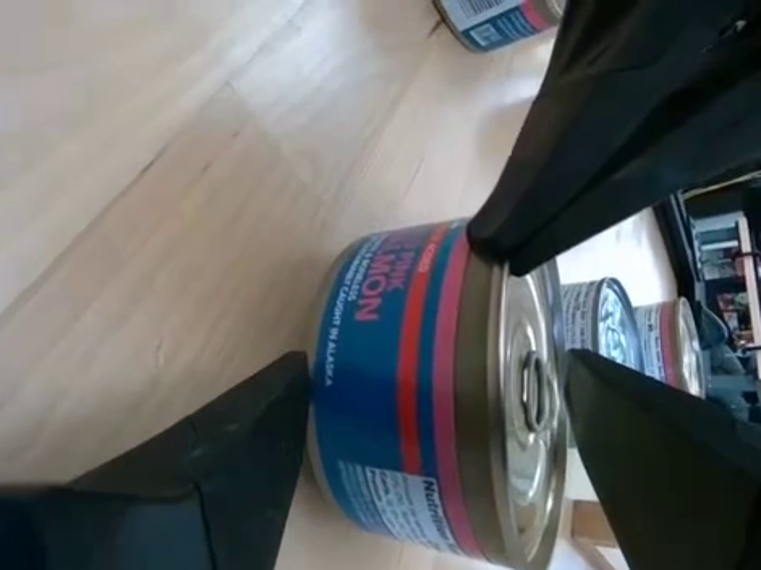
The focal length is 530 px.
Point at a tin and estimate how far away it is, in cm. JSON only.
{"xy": [671, 350], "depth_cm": 34.9}
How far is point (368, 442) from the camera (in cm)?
11.4
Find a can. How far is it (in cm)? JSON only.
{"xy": [437, 429], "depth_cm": 10.5}
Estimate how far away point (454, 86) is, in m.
0.234
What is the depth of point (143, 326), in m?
0.105
